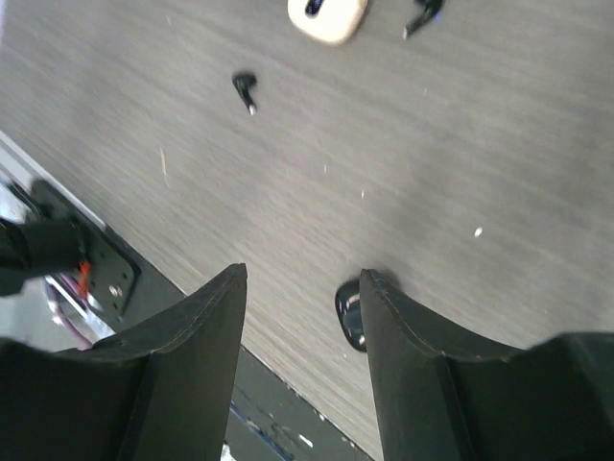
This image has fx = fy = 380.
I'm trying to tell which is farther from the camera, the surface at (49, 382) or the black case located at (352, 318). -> The black case located at (352, 318)
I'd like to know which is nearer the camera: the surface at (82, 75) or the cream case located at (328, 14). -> The cream case located at (328, 14)
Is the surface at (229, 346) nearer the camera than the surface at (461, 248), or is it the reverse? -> The surface at (229, 346)
